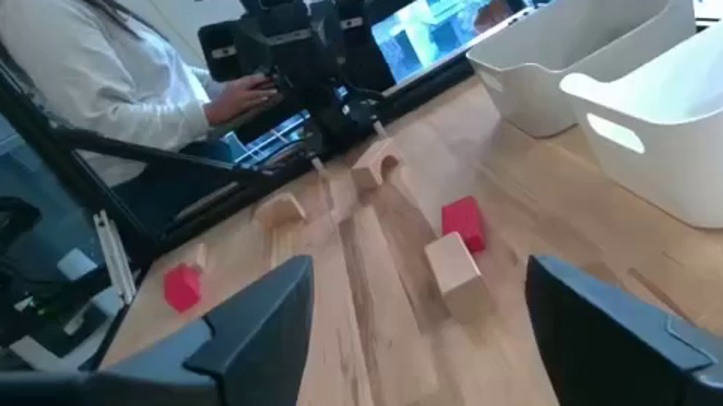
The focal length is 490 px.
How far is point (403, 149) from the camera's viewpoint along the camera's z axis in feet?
2.082

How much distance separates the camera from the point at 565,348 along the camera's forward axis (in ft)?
0.286

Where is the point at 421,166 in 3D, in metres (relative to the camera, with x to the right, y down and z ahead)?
(0.071, -0.043, 0.566)

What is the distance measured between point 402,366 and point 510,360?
0.075 m

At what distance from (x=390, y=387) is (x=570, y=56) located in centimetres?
45.8

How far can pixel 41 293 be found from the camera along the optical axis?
83.1 centimetres

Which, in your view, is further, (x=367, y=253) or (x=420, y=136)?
(x=420, y=136)

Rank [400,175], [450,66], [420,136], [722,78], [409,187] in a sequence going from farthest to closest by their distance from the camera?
[450,66] → [420,136] → [400,175] → [409,187] → [722,78]

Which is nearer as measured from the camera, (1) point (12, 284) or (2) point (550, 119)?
(2) point (550, 119)

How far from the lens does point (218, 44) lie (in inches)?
21.21

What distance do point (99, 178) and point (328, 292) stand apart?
1.534ft

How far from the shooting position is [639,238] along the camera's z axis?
31.0 cm

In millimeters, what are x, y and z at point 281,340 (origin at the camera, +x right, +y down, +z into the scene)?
(-13, 23, 82)

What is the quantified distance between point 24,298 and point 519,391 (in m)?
0.837

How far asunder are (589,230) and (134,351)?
48.9 cm

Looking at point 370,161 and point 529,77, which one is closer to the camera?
point 529,77

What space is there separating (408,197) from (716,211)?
293 millimetres

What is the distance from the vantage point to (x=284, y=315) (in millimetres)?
83

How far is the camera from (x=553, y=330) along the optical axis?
0.299 feet

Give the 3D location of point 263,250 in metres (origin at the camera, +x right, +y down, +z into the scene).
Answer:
(-0.118, 0.057, 0.600)

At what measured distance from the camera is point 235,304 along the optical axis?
8.0cm

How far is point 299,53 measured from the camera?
0.576 metres

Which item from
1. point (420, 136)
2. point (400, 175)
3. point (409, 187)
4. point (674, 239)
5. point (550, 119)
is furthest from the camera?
point (420, 136)
